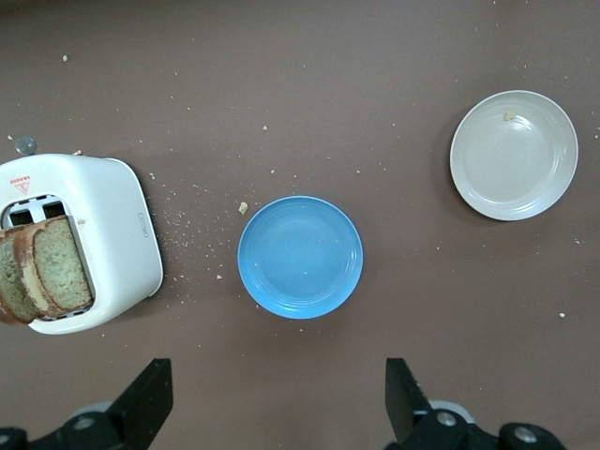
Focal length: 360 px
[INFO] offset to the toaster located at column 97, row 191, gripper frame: 249 millimetres left, 83 millimetres up, 296 millimetres forward.
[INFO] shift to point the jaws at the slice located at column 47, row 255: 267 millimetres left, 14 millimetres up.
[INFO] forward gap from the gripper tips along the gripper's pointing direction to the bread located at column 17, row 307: 223 millimetres.
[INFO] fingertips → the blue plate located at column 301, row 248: 426 millimetres.
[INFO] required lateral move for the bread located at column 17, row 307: Left.
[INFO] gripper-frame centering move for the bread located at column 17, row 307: 301 millimetres left, 42 millimetres down.
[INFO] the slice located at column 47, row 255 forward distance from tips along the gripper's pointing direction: 227 millimetres.
